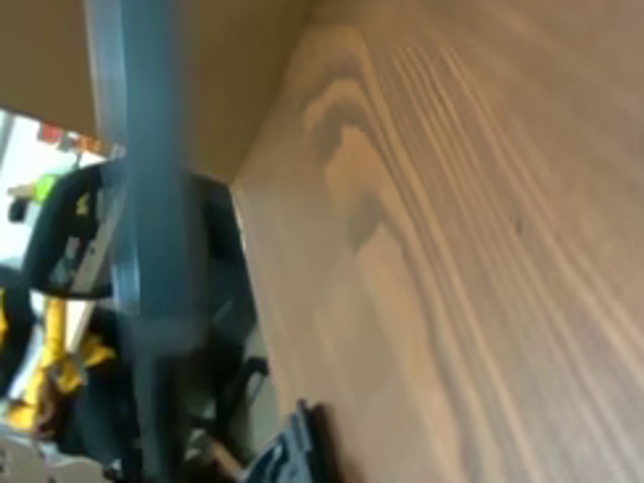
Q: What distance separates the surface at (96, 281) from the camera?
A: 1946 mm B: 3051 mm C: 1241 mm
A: A
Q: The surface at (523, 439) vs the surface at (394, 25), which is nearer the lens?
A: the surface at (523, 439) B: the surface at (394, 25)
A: A
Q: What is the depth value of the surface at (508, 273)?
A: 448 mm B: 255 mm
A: A
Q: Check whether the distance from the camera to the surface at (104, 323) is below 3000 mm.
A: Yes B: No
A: A
